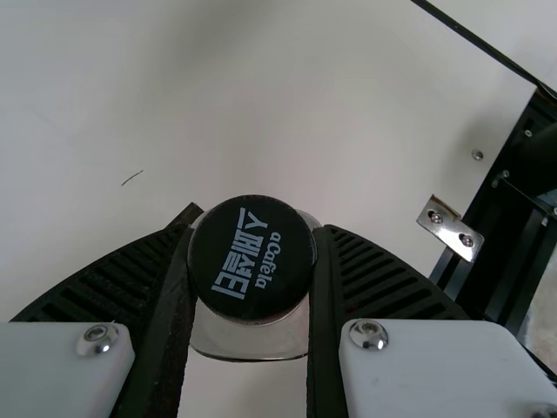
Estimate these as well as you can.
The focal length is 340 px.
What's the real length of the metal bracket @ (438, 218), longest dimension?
Approximately 7.2 centimeters.
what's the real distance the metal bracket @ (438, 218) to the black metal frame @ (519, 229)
Approximately 10.0 centimeters.
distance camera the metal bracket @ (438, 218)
Approximately 35.1 centimeters.
